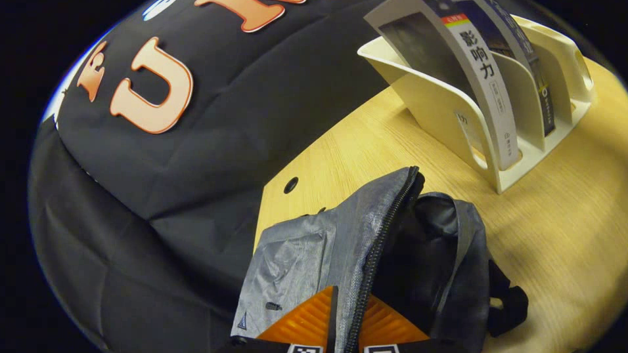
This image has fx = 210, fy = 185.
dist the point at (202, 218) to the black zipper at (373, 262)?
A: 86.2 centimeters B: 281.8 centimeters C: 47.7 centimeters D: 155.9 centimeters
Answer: A: 86.2 centimeters
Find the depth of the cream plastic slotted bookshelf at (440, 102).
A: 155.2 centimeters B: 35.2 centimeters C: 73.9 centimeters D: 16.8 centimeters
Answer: D: 16.8 centimeters
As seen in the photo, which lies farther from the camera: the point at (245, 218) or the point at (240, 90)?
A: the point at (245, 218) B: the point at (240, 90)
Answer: A: the point at (245, 218)
